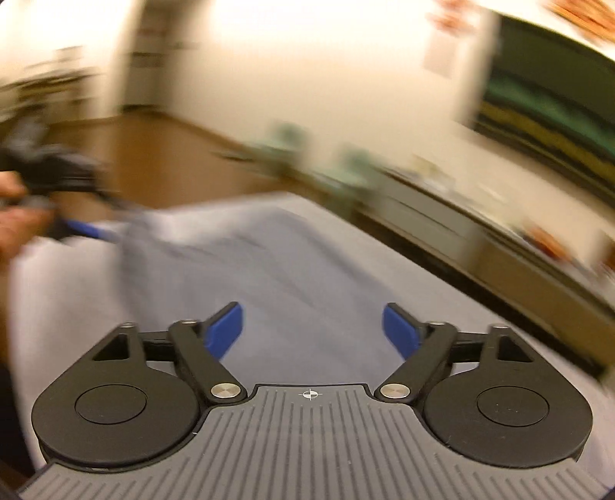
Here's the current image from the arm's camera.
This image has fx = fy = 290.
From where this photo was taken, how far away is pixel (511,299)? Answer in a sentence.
The camera is separated from pixel (511,299) by 1.16 meters.

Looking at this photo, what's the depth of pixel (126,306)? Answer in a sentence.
As far as I can tell, pixel (126,306) is 0.32 meters from the camera.

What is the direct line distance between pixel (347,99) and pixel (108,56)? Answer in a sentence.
Measured point to point, pixel (347,99) and pixel (108,56) are 3.81 meters apart.

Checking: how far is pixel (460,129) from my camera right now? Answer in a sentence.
From the viewpoint of this photo, pixel (460,129) is 1.47 meters away.

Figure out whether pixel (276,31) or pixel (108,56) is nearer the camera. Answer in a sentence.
For pixel (108,56) versus pixel (276,31), closer to the camera is pixel (276,31).

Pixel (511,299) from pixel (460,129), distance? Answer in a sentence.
The segment joining pixel (511,299) and pixel (460,129) has a length of 1.04 meters.

